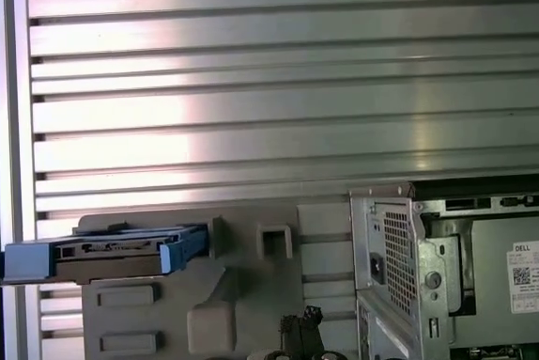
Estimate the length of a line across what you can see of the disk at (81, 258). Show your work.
Actual size ≈ 14.8 cm
Edges: (2, 268), (208, 244)
Size in pixels = √((208 - 2)² + (268 - 244)²) = 207 px
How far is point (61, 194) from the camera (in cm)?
37.4
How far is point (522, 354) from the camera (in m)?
0.362
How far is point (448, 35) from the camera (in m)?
0.385
